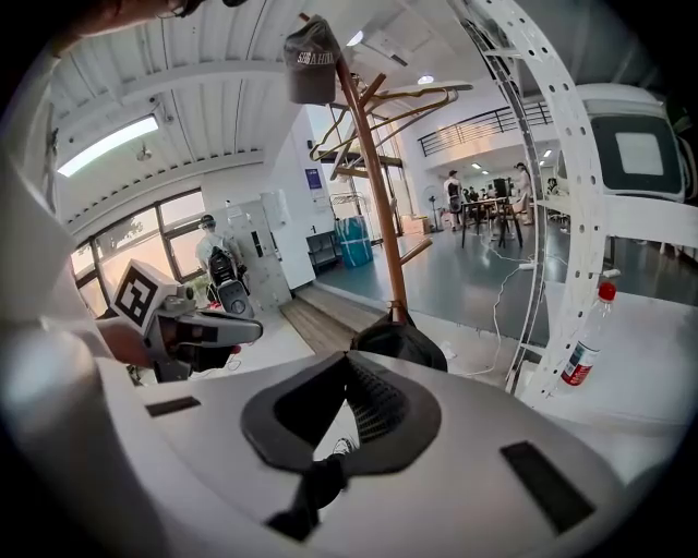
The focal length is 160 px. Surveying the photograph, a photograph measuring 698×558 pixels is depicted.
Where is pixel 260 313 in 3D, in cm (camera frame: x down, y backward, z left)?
(67.8, -253.8, 150.7)

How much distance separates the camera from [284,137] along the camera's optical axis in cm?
220.6

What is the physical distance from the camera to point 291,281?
280.7 centimetres

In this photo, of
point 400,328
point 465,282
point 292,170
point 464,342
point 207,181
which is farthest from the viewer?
point 292,170

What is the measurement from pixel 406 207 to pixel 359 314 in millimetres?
5056

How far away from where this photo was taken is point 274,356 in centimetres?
159.2

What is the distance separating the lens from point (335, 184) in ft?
12.380

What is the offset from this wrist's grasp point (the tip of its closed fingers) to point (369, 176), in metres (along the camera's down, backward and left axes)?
(-0.274, -0.231, -0.053)

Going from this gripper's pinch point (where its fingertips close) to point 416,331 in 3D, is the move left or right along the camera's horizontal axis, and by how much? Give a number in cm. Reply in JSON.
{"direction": "right", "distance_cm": 16.8}

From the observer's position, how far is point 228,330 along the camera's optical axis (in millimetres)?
159

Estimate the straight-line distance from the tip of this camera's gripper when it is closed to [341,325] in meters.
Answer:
1.599

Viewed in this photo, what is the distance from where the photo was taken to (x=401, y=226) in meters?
5.471

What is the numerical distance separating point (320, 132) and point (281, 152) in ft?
4.373

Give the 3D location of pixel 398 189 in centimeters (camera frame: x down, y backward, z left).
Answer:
(-297.1, -525.5, -174.5)

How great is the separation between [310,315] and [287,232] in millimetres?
1537

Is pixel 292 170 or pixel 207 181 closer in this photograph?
pixel 207 181

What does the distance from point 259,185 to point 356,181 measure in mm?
2469

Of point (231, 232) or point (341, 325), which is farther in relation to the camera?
point (231, 232)

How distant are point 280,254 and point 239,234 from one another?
75.0 cm

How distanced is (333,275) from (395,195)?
157.96 inches

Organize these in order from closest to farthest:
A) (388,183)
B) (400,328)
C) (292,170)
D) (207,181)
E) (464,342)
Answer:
(400,328) → (464,342) → (207,181) → (292,170) → (388,183)

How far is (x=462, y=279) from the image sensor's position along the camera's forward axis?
1.538m

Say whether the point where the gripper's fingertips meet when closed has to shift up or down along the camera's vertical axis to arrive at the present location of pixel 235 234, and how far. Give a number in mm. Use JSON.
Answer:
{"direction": "up", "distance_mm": 660}

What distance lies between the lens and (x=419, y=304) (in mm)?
1371

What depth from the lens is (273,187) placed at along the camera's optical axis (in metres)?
2.804

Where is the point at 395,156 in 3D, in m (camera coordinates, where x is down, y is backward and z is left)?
(-4.207, -5.027, -1.663)

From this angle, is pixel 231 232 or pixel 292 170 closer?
pixel 231 232
